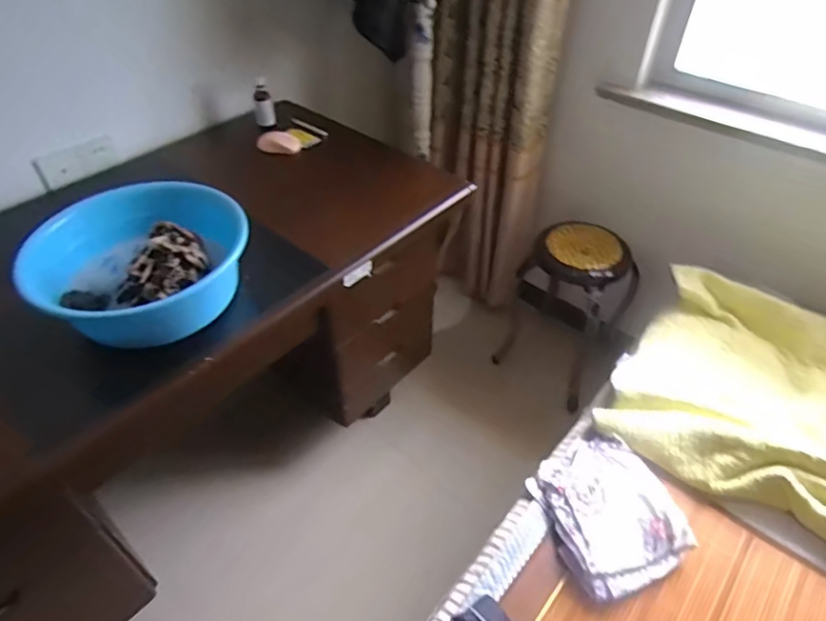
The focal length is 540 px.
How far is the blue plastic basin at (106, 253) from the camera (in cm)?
91.4
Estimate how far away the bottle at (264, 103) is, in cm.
136.7
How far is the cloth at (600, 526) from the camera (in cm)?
95.8
